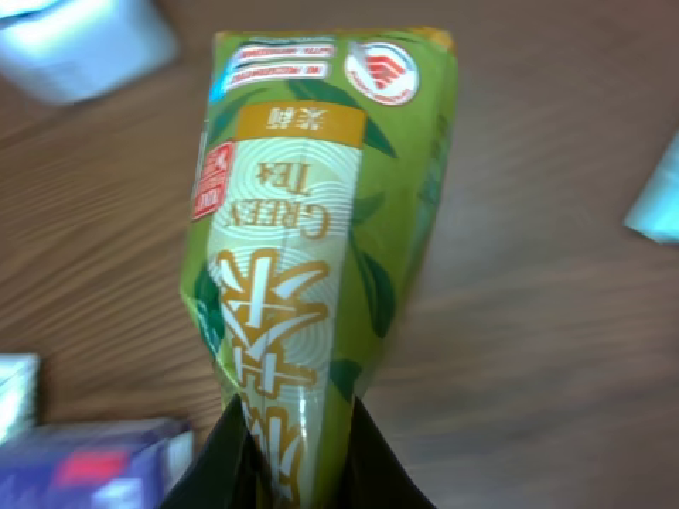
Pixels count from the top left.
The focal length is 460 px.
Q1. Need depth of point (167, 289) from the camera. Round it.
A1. About 31 cm.

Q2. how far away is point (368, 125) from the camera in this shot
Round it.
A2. About 8 cm.

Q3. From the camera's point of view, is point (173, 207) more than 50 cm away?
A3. No.

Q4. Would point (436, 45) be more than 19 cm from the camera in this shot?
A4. No.

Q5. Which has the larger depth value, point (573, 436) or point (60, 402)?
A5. Point (60, 402).

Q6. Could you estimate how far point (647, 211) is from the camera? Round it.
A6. About 27 cm.

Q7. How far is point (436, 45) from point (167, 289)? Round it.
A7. About 27 cm.

